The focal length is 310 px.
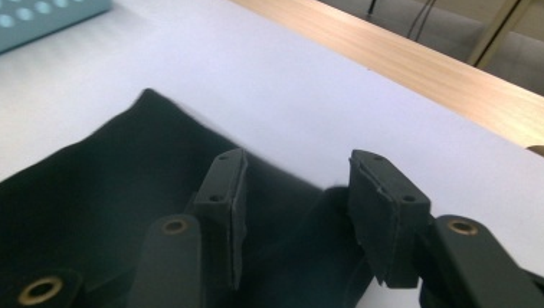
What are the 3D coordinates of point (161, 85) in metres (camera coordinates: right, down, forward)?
(-0.085, -0.053, 0.241)

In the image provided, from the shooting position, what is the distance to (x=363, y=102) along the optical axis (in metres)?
0.239

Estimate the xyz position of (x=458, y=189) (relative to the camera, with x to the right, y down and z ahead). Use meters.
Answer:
(0.116, 0.022, 0.195)

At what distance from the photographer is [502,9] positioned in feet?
3.524

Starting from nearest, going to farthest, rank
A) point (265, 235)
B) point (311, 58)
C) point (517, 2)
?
1. point (265, 235)
2. point (311, 58)
3. point (517, 2)

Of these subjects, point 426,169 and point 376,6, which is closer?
point 426,169

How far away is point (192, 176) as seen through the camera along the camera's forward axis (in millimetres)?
184

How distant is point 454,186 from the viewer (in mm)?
196

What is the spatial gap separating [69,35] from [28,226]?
0.194 m

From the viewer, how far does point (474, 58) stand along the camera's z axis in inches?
48.59

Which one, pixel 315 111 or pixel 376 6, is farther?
pixel 376 6

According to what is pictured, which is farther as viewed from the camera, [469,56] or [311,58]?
[469,56]

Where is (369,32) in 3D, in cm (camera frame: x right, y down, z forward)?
(10.4, -13.1, 33.6)

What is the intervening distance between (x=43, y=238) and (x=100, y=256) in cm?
3.3

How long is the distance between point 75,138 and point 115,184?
0.191 ft

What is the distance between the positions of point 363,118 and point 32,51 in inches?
10.92

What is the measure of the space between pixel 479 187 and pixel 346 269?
0.118m

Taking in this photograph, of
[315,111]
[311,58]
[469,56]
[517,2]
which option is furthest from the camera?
[469,56]

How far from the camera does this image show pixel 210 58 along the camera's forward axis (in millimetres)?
264

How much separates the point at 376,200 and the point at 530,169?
18.6 cm

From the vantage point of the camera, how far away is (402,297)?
6.08 inches

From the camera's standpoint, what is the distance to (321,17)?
0.350m

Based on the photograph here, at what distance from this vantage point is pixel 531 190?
196 millimetres
